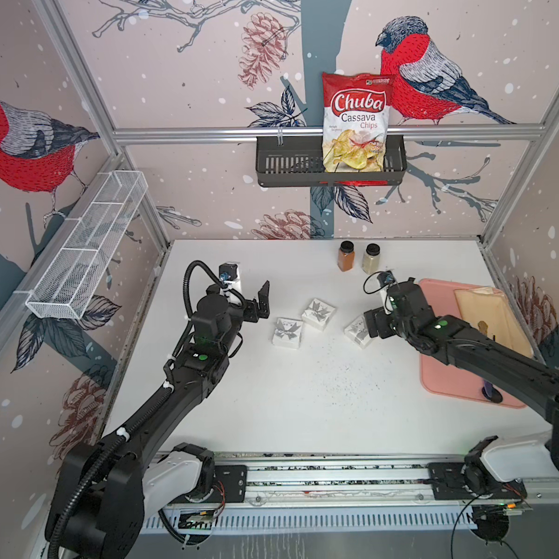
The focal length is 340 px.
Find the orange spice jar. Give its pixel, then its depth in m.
(345, 255), 1.078 m
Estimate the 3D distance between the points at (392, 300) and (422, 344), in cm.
10.3
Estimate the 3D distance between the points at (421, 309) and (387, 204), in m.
0.592
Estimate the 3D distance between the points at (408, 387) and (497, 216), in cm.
68.6
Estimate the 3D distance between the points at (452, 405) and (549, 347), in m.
0.353
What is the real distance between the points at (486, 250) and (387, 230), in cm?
38.5
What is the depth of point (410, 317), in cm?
66.4
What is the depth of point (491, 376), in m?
0.638
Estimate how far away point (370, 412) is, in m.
0.850
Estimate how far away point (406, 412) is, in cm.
85.0
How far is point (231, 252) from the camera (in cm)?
122.5
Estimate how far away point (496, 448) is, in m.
0.626
